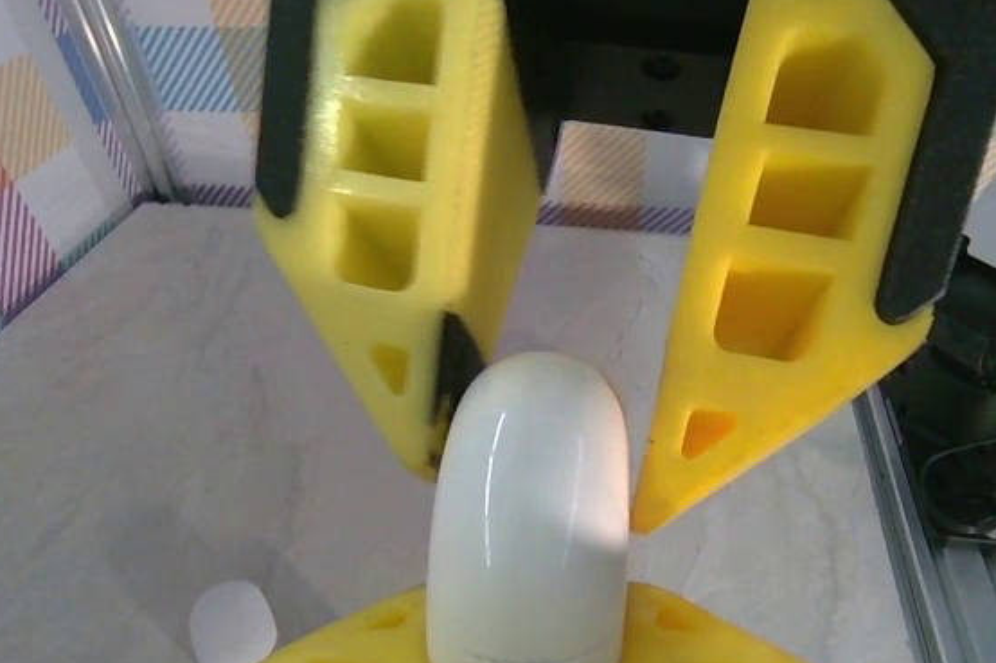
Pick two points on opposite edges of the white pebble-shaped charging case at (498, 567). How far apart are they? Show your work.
Physical span ≈ 1.9 cm
Edge pixels: (429, 565), (626, 571)
Span in pixels = sqrt((626 - 429)^2 + (571 - 565)^2) = 197 px
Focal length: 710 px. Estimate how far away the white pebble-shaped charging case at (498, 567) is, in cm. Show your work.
Distance = focal length * physical span / span in pixels = 710 * 1.9 / 197 = 6.8 cm
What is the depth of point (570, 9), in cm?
11.7
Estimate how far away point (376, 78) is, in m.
0.086
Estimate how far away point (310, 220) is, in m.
0.082
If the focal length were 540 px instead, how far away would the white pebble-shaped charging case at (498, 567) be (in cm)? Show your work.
Distance = focal length * physical span / span in pixels = 540 * 1.9 / 197 = 5.2 cm
